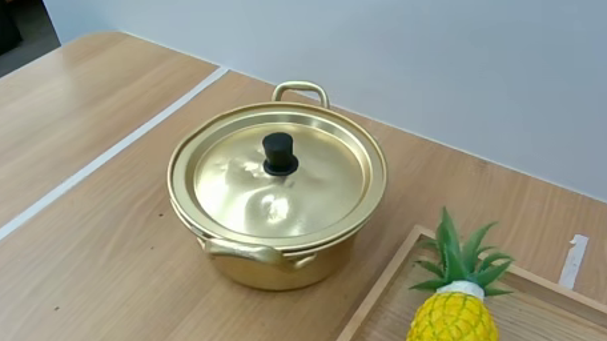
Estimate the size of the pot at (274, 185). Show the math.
Physical size ≈ 16.5 cm
Opposite edges: (228, 112), (340, 265)
Size in the image = √((340 - 228)² + (265 - 112)²) = 190 px
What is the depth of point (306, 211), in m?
0.376
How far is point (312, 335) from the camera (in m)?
0.391
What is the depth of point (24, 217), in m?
0.467
